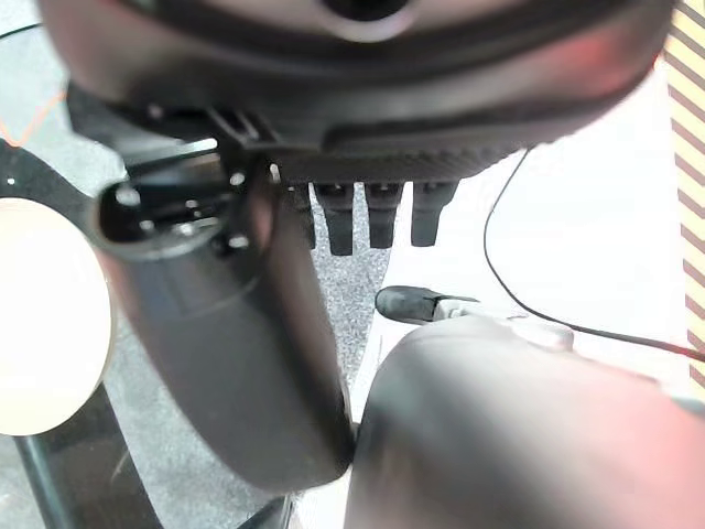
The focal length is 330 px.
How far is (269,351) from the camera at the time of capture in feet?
0.222

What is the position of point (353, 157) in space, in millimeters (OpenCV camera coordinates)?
(1, -23, 63)

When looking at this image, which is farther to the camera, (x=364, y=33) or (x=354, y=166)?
(x=354, y=166)

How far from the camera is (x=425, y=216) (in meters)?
0.115

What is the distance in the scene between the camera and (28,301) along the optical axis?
24.3cm

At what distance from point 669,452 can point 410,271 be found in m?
0.507

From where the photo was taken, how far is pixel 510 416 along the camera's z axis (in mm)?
93

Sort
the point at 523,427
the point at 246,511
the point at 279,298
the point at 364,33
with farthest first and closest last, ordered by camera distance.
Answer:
the point at 246,511
the point at 523,427
the point at 279,298
the point at 364,33

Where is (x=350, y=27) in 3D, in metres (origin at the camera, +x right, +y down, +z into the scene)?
(0.000, -0.032, 0.043)

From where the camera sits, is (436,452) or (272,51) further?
(436,452)

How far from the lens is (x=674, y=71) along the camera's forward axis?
0.550 meters

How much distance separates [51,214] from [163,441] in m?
0.584

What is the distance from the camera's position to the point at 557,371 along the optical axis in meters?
0.110

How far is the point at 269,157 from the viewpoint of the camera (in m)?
0.061

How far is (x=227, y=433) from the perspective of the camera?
8.1cm

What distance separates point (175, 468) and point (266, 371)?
769 millimetres

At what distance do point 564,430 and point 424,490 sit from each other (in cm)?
4.3

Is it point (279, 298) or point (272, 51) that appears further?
point (279, 298)

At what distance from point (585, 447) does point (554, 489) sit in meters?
0.019

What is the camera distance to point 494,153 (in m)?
0.064

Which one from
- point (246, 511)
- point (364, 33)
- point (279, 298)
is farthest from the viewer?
point (246, 511)

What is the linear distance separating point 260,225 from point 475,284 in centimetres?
58.1

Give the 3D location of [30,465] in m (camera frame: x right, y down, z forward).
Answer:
(-0.307, 0.181, 0.314)
